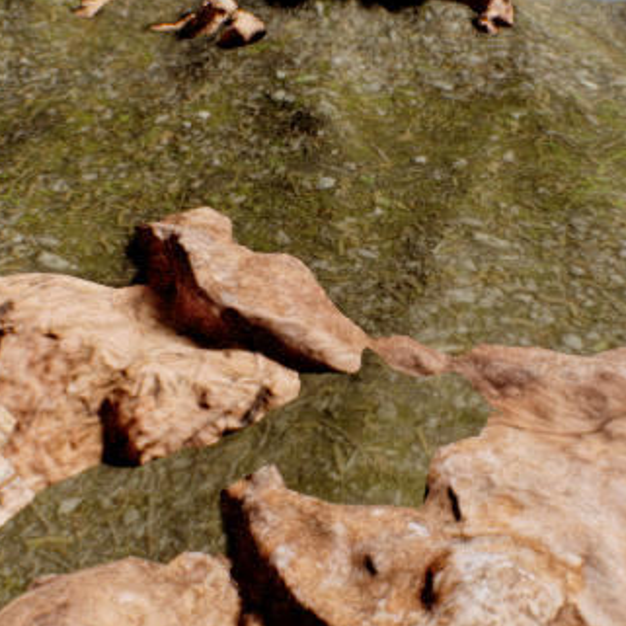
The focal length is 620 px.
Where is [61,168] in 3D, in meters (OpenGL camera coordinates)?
(-16.83, 10.06, -45.32)

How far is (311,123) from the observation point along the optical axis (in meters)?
44.1

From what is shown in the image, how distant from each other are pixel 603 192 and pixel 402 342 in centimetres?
1723

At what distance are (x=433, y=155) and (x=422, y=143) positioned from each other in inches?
71.6

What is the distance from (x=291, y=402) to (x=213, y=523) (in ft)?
18.6

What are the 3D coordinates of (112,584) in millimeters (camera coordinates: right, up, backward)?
(-6066, -8380, -21400)

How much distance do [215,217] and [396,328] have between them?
15741 millimetres

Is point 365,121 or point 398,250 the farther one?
point 365,121

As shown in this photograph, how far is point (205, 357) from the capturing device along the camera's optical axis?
29357mm

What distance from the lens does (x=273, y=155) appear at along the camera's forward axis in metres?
43.1

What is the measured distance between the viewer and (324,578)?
62.2 ft

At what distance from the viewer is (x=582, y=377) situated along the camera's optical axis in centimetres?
2468

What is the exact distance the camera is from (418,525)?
20584 millimetres

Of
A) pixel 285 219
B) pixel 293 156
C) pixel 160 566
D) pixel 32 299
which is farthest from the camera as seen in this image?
pixel 293 156

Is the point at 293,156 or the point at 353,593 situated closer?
the point at 353,593

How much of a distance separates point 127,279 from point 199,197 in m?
7.84

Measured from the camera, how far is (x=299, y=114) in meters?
45.5

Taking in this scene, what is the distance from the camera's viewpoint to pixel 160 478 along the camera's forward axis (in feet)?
86.0

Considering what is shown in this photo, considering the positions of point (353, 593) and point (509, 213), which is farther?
point (509, 213)

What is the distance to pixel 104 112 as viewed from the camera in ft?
168

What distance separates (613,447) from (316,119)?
30973 mm

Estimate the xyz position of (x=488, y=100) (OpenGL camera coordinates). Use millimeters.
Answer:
(13234, 16065, -44564)

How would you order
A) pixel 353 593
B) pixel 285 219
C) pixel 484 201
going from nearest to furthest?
pixel 353 593
pixel 484 201
pixel 285 219
